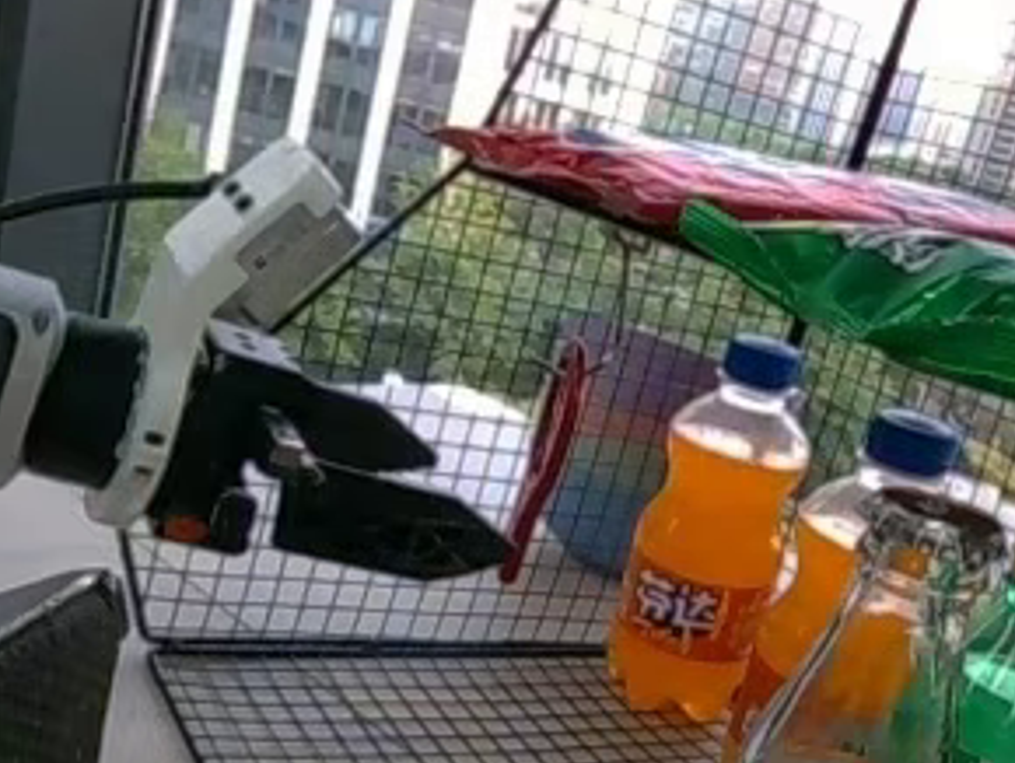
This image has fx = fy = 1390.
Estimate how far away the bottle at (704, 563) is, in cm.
53.9
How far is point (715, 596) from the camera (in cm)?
53.0
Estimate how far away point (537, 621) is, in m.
0.606
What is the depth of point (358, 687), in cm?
51.5
